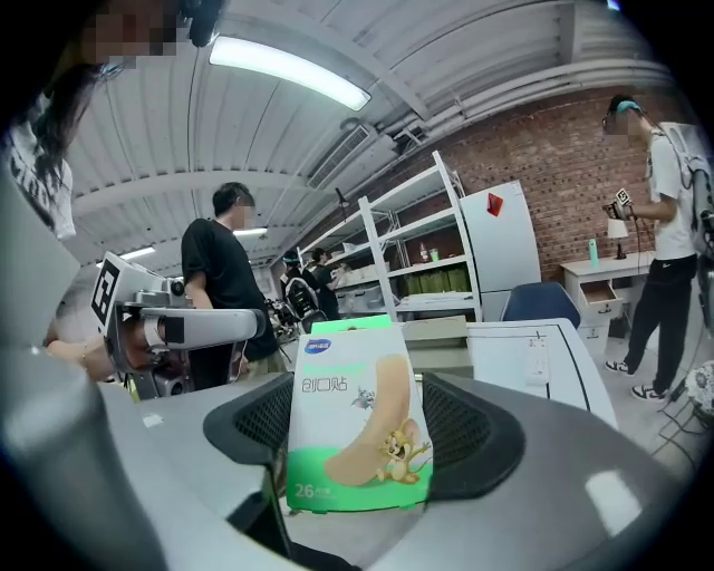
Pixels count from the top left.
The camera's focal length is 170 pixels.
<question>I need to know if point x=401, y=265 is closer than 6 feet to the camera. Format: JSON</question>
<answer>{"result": false}</answer>
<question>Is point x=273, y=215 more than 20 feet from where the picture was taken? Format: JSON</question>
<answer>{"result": false}</answer>
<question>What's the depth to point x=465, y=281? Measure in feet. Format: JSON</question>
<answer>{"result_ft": 5.1}</answer>
